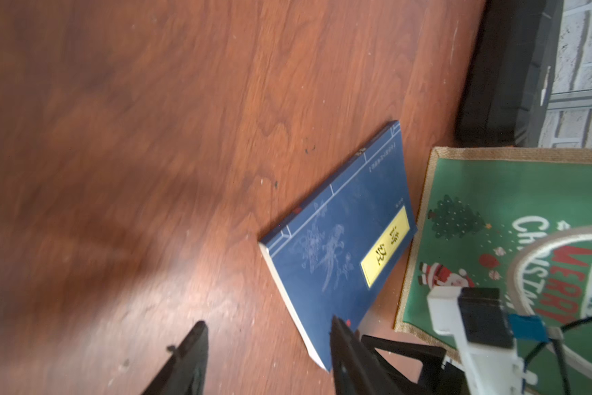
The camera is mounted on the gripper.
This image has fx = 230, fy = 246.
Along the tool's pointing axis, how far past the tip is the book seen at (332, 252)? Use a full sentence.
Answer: Projected onto the approach axis, the distance from the fingertips to the book seen at (332, 252) comes to 84 millimetres.
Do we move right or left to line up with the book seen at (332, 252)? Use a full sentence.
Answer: Relative to the end effector, the book seen at (332, 252) falls on the right.
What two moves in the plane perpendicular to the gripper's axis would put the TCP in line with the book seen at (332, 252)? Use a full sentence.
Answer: The alignment correction needed for the book seen at (332, 252) in the end effector's frame is 48 millimetres to the right and 35 millimetres down.
